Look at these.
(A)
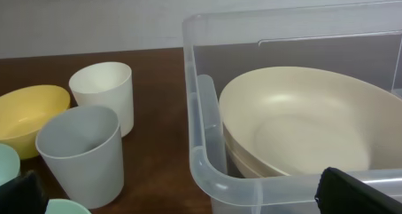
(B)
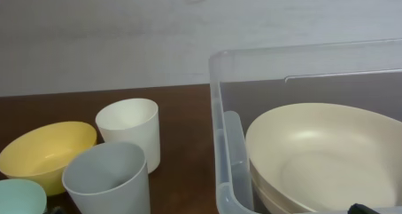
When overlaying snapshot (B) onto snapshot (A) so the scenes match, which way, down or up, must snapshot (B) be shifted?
up
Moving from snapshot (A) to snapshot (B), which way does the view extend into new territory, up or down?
up
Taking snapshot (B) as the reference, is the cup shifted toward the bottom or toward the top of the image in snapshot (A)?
toward the top
